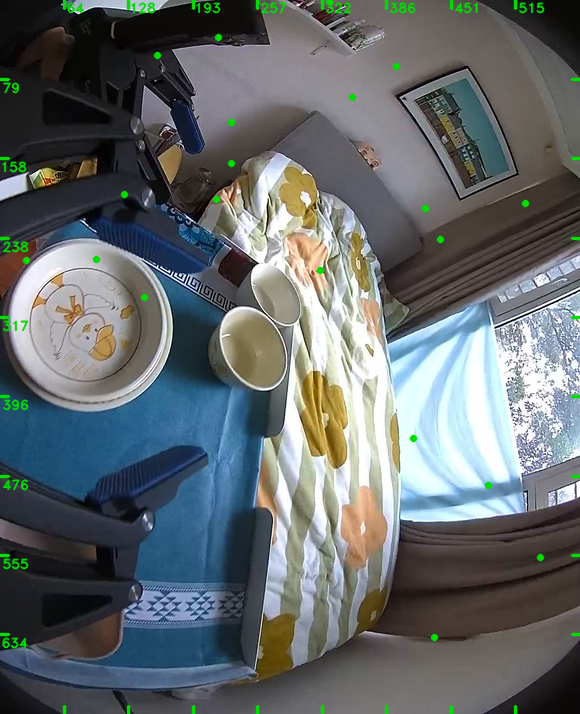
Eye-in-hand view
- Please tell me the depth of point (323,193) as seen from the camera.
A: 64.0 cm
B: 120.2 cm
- B: 120.2 cm
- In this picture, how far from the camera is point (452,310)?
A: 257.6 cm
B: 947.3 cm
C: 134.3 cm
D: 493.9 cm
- C: 134.3 cm
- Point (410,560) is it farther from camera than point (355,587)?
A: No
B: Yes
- B: Yes
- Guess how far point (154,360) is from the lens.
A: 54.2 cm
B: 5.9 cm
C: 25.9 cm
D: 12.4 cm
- C: 25.9 cm
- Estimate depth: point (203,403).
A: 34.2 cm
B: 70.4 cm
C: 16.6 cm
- A: 34.2 cm
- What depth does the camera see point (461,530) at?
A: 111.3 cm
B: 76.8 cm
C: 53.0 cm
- B: 76.8 cm
